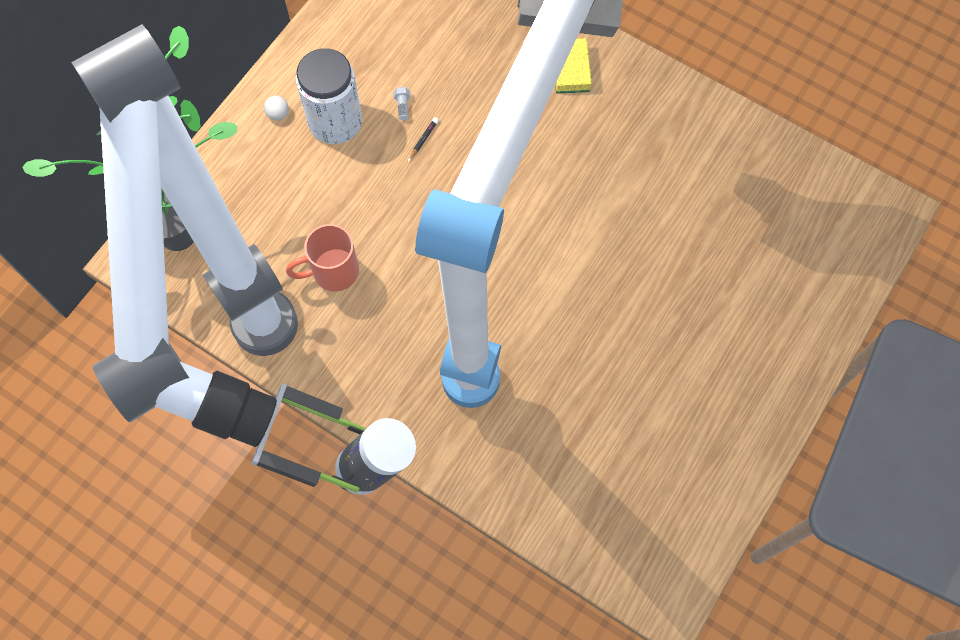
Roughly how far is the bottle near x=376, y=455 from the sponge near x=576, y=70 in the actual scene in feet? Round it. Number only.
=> 3
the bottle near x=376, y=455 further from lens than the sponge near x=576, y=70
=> No.
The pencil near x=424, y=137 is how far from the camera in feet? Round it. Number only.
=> 6
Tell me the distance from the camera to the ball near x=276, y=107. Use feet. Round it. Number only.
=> 6
